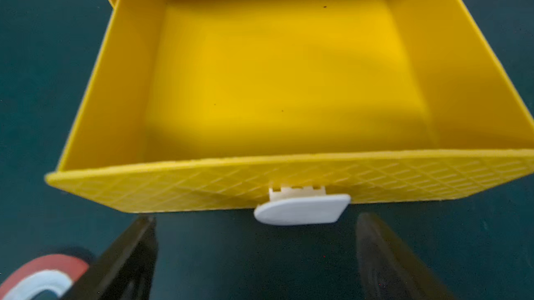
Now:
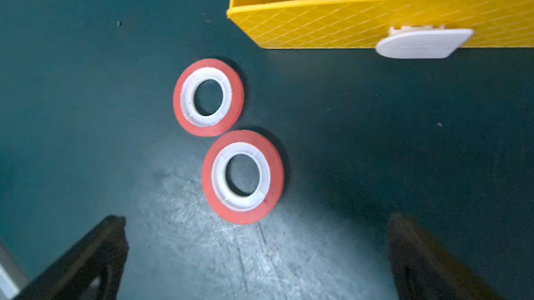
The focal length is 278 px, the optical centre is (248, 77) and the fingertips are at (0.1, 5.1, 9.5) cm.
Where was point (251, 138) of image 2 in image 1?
out of view
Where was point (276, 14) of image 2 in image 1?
[118, 180]
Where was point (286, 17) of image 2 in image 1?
[134, 183]
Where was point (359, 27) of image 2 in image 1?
[234, 190]
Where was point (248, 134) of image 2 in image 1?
out of view
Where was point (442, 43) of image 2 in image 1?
[325, 208]
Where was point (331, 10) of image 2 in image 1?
[189, 174]
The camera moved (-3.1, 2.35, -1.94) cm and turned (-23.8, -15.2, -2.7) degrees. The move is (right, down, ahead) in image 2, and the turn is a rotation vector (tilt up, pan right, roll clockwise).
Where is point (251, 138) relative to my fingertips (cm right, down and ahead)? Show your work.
In image 1: out of view, so can't triangulate
Depth ≈ 18.4 cm
Right of the camera ≈ 0.2 cm
Down from the camera ≈ 3.7 cm
From the fingertips = (right, down, depth) − fingertips = (0.2, 3.7, 18.4) − (0.1, 5.1, 9.5) = (0.1, -1.4, 8.9) cm
Would the fingertips close on that exact spot? no
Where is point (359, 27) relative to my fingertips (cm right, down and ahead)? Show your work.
In image 1: (234, 190)
Lens distortion: small, but non-square pixels can throw off triangulation
Depth ≈ 15.3 cm
Right of the camera ≈ 6.1 cm
Down from the camera ≈ -2.6 cm
From the fingertips = (right, down, depth) − fingertips = (6.1, -2.6, 15.3) − (0.1, 5.1, 9.5) = (6.0, -7.7, 5.8) cm
Would the fingertips close on that exact spot? no
